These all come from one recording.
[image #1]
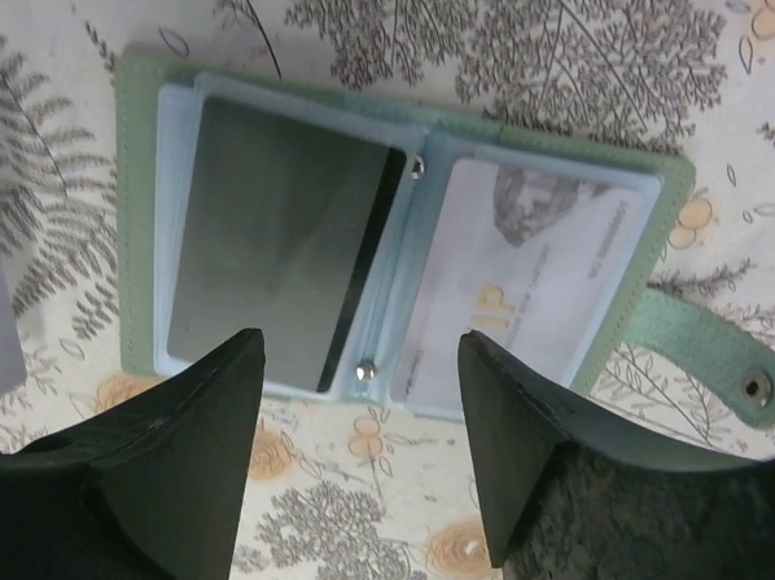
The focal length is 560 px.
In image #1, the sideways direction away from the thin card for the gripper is left.
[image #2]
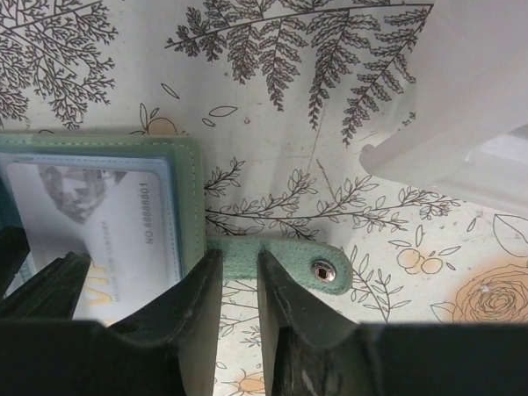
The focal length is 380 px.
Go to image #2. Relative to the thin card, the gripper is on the right.
